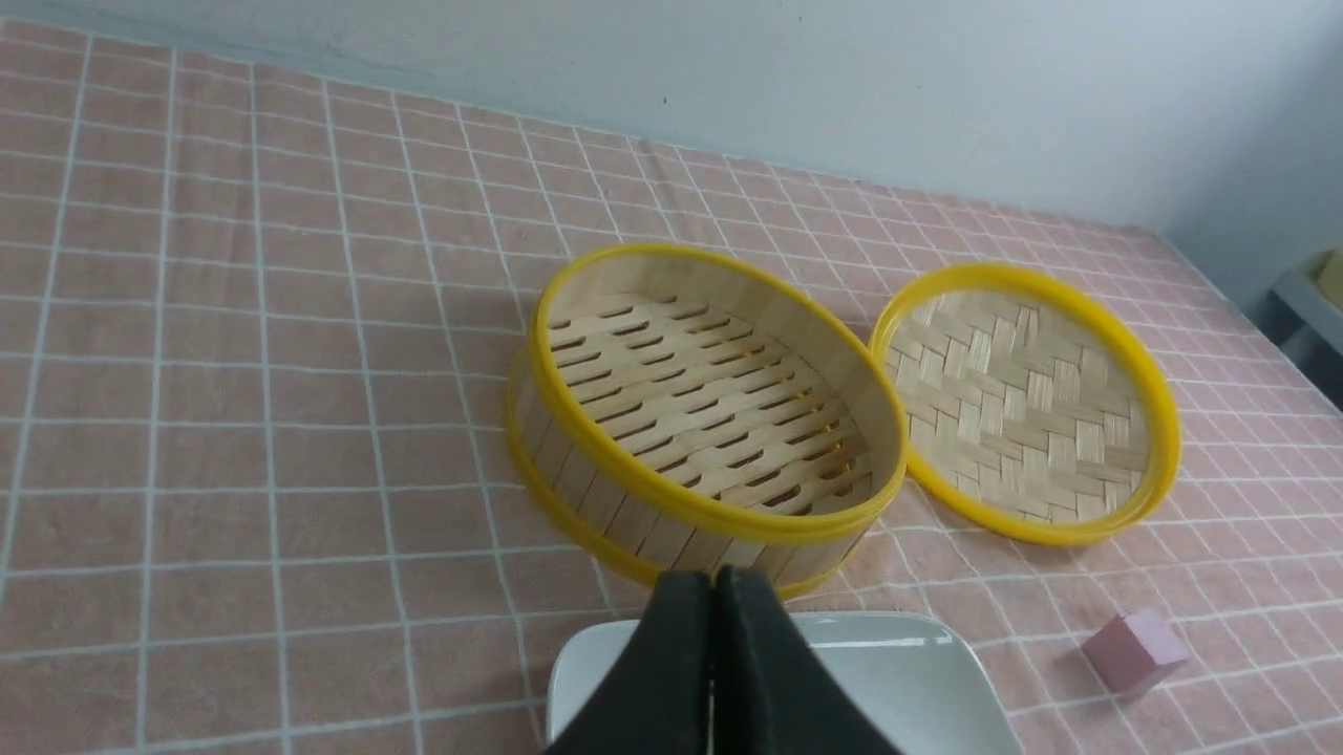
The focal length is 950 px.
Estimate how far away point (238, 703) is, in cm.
35.9
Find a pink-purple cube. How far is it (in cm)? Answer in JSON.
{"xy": [1135, 651], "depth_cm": 53.4}
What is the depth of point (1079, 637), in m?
0.572
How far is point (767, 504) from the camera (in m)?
0.512
